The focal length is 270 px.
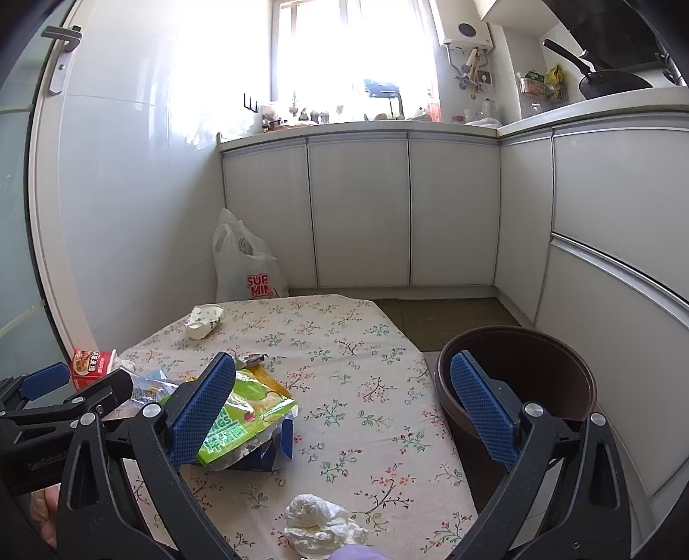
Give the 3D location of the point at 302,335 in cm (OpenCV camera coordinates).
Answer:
(-8.0, 10.1, 49.0)

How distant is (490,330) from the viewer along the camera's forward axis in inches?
15.96

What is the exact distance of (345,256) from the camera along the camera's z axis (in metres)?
1.11

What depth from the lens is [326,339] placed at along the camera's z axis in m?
0.47

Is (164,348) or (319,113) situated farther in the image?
(319,113)

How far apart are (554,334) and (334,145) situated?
102.5cm

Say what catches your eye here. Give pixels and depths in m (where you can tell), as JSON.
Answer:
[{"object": "brown bin", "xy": [530, 379], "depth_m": 0.375}, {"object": "tissue", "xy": [321, 530]}, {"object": "green bag", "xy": [246, 418], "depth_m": 0.230}]

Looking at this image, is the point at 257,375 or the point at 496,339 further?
the point at 496,339

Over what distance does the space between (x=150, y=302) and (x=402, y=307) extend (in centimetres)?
96.5

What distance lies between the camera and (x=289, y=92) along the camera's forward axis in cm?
142.4

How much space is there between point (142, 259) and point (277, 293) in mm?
559

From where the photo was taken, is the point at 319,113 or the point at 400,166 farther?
the point at 319,113

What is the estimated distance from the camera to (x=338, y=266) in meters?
1.13

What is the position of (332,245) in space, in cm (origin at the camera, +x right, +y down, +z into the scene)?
(-5.1, -14.9, 110.1)

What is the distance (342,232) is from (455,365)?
1003mm

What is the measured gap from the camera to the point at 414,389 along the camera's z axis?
33.8 centimetres

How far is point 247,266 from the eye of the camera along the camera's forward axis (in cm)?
95.5

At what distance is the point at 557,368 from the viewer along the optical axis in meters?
0.32
